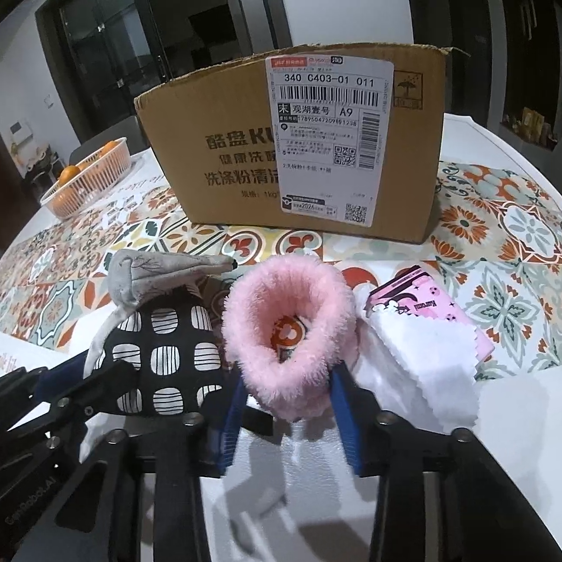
If the pink packet at (414, 291) were turned to face the fluffy pink headband, would it be facing to the right or left in the photo? Answer in JSON.
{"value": "left"}
Suppose the image is mirrored across its horizontal midline. Is the pink packet at (414, 291) then left or right of centre? Answer in JSON.
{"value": "right"}
